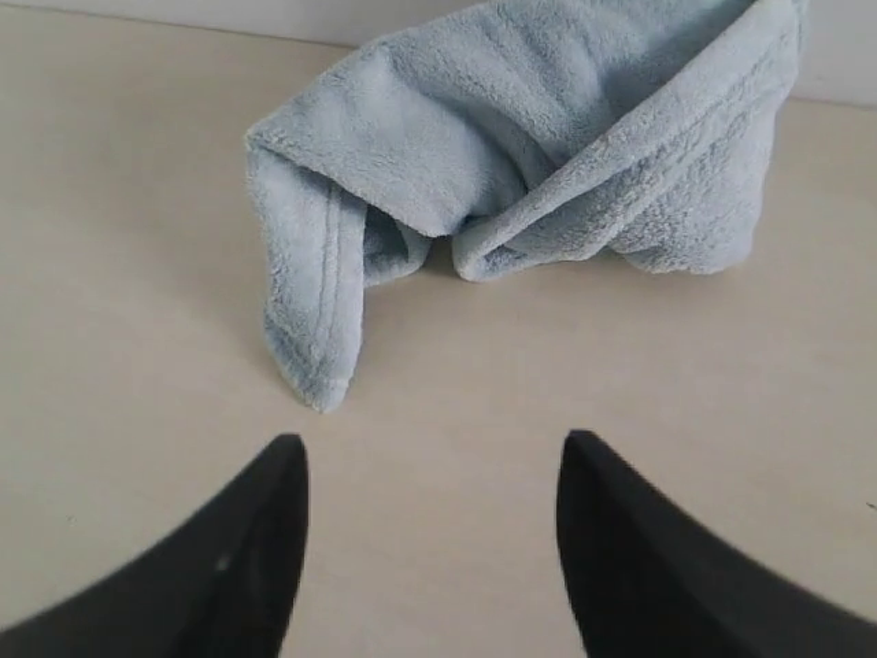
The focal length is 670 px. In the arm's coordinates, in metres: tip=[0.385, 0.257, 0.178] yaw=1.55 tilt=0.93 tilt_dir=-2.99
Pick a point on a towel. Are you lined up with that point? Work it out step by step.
Towel: at (548, 152)
Where the gripper would land if lowered vertically: (524, 618)
Offset right in the image ≈ 0.029 m
Offset up in the image ≈ 0.189 m
Image right, in the arm's axes = (cos(yaw), sin(yaw)) = (cos(1.55), sin(1.55)) = (0.021, 1.000)
Image up, in the arm's axes = (-sin(yaw), cos(yaw)) = (-1.000, 0.021)
Move = offset right · image right + offset up · image up = 0.029 · (0.021, 1.000) + 0.189 · (-1.000, 0.021) = (-0.188, 0.033) m
Target = tip + move = (0.385, 0.257) + (-0.188, 0.033) = (0.197, 0.290) m
Distance to move = √((-0.188)² + 0.033²) = 0.191 m
Lined up (within 0.02 m)? 0.191 ≥ 0.02, so no
